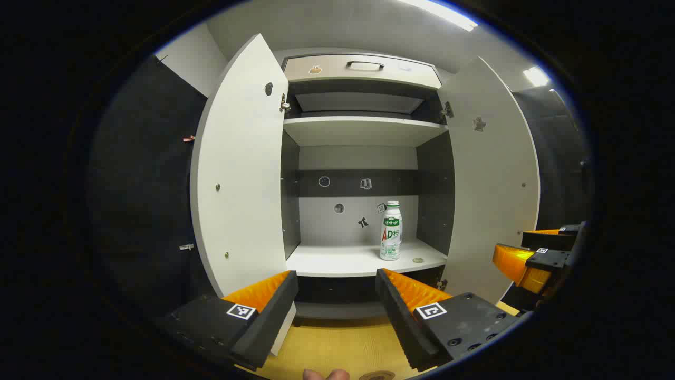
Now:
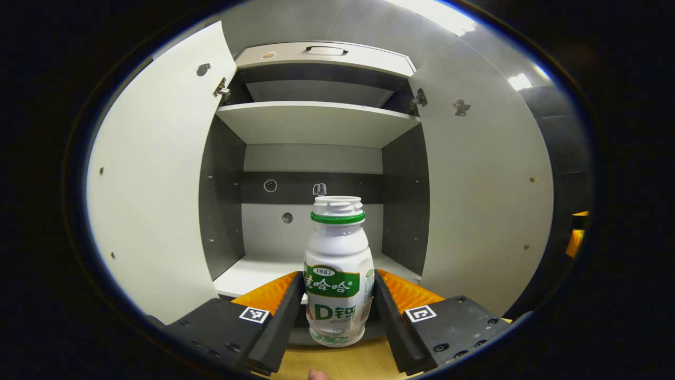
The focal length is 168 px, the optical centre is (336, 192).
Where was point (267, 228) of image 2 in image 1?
[322, 217]
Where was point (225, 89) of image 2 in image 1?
[286, 104]
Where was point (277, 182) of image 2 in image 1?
[329, 179]
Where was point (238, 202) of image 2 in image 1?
[296, 196]
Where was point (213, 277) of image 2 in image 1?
[285, 262]
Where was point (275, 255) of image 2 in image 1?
[328, 240]
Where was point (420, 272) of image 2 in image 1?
[446, 253]
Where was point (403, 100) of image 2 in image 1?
[433, 105]
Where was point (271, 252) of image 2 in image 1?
[325, 238]
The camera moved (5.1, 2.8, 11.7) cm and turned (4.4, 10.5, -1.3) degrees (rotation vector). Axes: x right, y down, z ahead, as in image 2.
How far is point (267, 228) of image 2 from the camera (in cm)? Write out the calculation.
In image 1: (322, 217)
Lens distortion: too large to triangulate
Depth by eye ≈ 53.5 cm
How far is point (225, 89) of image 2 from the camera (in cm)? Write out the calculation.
In image 1: (286, 104)
Lens distortion: too large to triangulate
Depth by eye ≈ 25.3 cm
